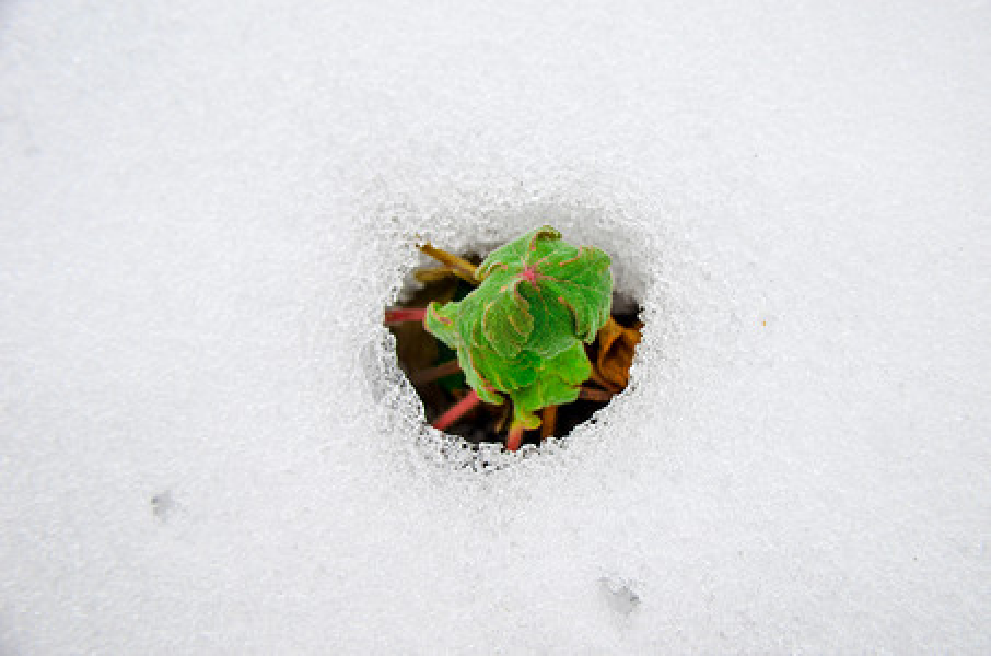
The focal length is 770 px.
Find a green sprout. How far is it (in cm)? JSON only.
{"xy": [528, 322], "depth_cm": 22.7}
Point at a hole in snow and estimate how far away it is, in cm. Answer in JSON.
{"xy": [451, 379], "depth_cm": 30.1}
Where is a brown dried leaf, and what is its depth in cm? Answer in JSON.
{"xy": [618, 353], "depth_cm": 28.9}
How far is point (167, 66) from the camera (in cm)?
28.1
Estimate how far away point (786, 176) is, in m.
0.262
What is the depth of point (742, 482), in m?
0.249
